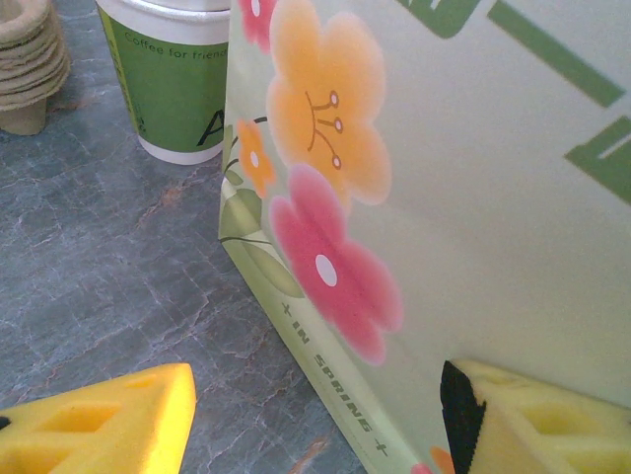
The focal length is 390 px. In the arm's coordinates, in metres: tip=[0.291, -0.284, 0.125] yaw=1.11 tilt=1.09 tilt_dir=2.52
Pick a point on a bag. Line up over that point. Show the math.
Bag: at (444, 197)
Going straight down, the gripper lands at: (248, 444)
Offset right in the image ≈ 0.016 m
Offset up in the image ≈ 0.028 m
Image right, in the arm's axes = (cos(yaw), sin(yaw)) = (cos(1.11), sin(1.11)) = (0.445, 0.896)
Image up, in the arm's axes = (-sin(yaw), cos(yaw)) = (-0.896, 0.445)
Move = offset right × image right + offset up × image up = 0.016 × (0.445, 0.896) + 0.028 × (-0.896, 0.445) = (-0.018, 0.027) m
Goal = tip + move = (0.291, -0.284) + (-0.018, 0.027) = (0.273, -0.257) m
Distance to move = √((-0.018)² + 0.027²) = 0.032 m
Lined up before moving (within 0.02 m)? 0.032 ≥ 0.02, so no
